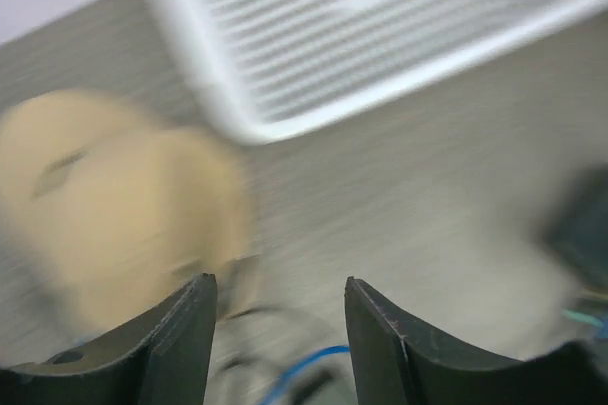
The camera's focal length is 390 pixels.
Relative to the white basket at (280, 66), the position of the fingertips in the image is lower.
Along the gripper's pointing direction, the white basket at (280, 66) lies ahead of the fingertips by 300 mm.
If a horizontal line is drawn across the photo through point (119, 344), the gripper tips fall above it.
